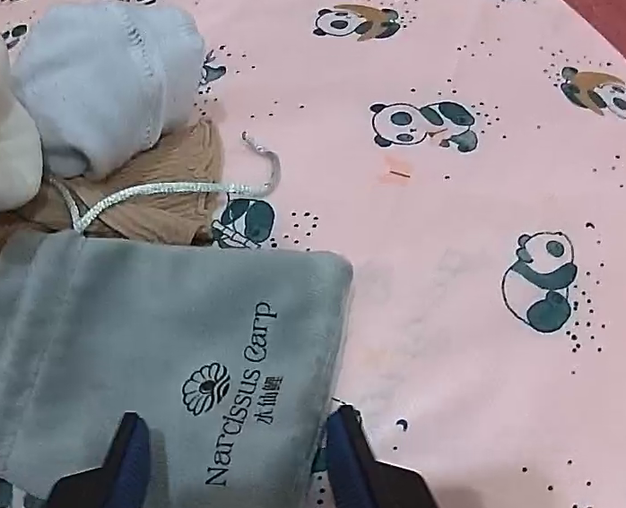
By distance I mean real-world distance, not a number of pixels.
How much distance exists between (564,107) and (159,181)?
141 mm

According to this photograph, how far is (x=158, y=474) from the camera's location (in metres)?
0.114

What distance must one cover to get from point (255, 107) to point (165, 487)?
12.8cm

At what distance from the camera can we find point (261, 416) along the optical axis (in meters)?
0.121

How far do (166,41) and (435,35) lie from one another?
111mm

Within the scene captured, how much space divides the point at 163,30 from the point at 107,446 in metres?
0.116

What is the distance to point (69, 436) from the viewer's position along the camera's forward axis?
0.388 ft

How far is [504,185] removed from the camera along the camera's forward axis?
161mm

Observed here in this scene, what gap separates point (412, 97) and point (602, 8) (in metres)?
0.213

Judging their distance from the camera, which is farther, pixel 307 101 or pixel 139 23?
pixel 307 101

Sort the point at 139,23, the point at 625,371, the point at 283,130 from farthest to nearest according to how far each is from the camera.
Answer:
the point at 283,130 → the point at 139,23 → the point at 625,371

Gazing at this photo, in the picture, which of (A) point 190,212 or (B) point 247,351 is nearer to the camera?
(B) point 247,351

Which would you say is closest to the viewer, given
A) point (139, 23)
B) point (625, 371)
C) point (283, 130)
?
point (625, 371)

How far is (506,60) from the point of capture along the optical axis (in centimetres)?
19.6

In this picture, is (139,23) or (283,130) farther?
(283,130)

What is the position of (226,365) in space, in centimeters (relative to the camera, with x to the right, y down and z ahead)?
(-2.0, 2.6, 12.9)

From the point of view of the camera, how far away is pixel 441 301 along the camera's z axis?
0.462ft

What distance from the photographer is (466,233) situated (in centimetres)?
15.2

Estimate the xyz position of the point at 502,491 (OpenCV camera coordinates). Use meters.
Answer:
(0.044, 0.052, 0.112)

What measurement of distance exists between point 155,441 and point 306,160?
0.314 feet

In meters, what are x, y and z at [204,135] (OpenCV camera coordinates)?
(-0.034, -0.038, 0.173)

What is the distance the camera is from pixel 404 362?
0.433 feet

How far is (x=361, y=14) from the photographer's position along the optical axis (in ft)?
0.717
